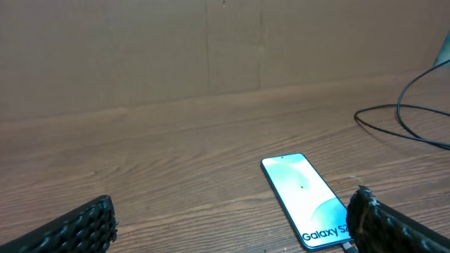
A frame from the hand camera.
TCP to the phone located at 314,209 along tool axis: 5.6 in
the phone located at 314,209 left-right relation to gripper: right
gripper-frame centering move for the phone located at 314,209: 4.5 in right, then 5.8 in down
